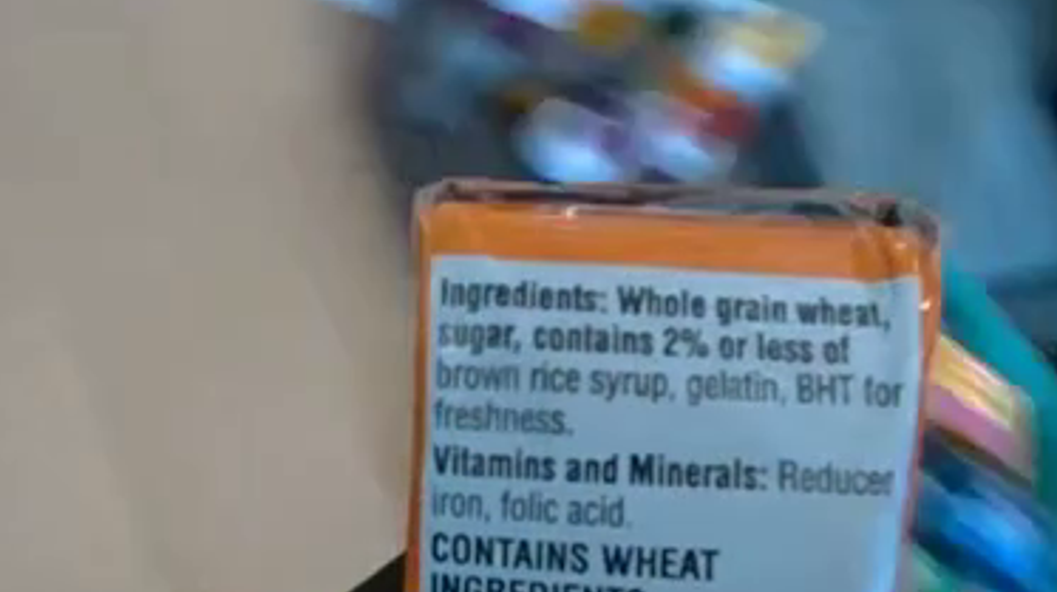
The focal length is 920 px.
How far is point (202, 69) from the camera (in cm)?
37.7
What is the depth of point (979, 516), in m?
0.351
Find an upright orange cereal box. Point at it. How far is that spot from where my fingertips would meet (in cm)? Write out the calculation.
Where the fingertips would meet: at (616, 572), depth ≈ 10.9 cm
Upright orange cereal box: at (653, 550), depth ≈ 6.7 cm
Forward = object depth − fingertip depth = 6.7 − 10.9 = -4.2 cm
Right of the fingertips ≈ -0.1 cm
Down from the fingertips ≈ -0.9 cm
Total distance = √(forward² + right² + down²) = √((-4.2)² + (-0.1)² + (-0.9)²) = 4.3 cm
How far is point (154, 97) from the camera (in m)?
0.363
